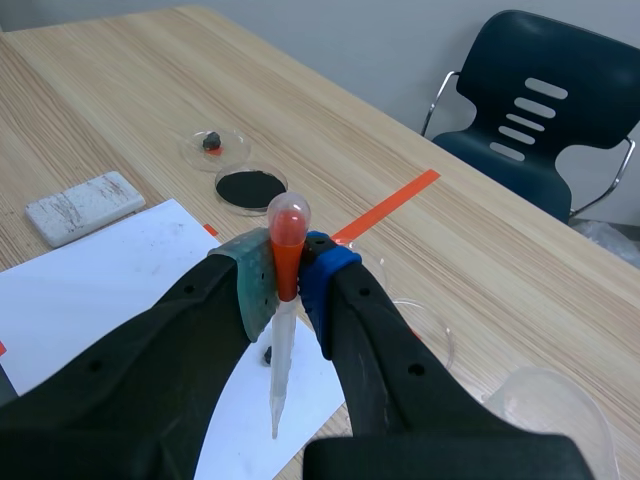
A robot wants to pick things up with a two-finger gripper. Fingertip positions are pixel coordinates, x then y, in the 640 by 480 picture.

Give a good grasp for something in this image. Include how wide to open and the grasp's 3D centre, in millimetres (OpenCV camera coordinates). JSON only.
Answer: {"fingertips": [[200, 137], [227, 153]], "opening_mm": 50, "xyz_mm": [-153, -125, 531]}

